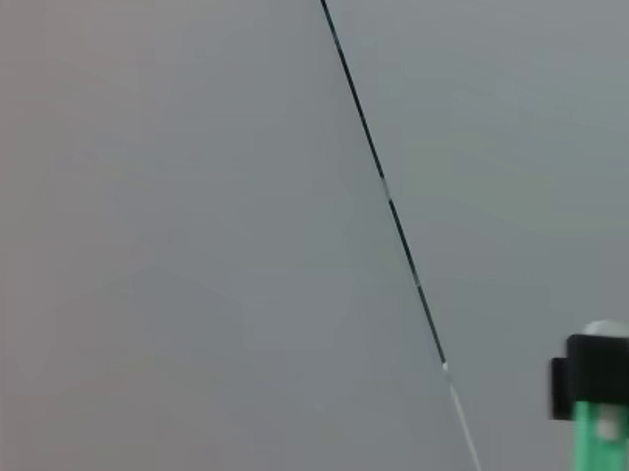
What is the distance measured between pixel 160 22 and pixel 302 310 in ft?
0.749

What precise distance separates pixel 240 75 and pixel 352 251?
0.159 m

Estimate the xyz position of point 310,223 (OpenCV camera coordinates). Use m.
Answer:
(-0.003, -0.009, 0.707)

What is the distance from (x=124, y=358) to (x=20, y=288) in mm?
72

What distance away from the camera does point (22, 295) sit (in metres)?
0.520

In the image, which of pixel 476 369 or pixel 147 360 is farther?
pixel 476 369

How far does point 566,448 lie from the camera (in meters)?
0.705

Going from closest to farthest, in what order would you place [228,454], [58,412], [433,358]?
[58,412] → [228,454] → [433,358]

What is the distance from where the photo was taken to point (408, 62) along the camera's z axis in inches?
30.34

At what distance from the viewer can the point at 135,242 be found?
587mm

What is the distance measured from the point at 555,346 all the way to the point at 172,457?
30.9cm

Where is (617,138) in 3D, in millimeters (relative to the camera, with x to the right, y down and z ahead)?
(219, -70, 677)

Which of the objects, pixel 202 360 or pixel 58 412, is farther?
pixel 202 360

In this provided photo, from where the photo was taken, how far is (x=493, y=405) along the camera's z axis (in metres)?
0.736

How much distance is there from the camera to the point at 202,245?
0.625m

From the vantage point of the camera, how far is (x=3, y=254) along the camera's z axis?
1.710ft

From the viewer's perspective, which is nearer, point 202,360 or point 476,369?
point 202,360

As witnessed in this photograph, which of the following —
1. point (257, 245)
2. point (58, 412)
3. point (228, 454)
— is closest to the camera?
point (58, 412)

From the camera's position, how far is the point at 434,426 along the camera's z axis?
28.61 inches

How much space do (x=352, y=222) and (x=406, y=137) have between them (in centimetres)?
8.9

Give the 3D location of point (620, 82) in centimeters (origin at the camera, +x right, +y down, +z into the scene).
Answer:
(22.0, -11.0, 67.5)

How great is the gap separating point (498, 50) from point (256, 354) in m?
0.304

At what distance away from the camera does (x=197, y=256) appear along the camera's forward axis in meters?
0.618
